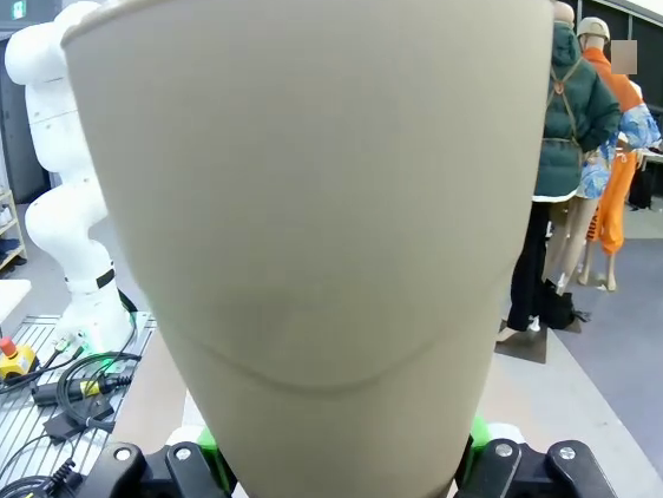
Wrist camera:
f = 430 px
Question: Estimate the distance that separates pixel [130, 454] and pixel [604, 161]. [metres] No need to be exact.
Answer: 2.2 m

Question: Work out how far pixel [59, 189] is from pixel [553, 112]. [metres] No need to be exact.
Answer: 1.7 m

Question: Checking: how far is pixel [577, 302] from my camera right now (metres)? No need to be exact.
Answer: 2.3 m

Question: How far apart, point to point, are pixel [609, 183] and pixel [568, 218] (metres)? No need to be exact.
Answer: 0.6 m

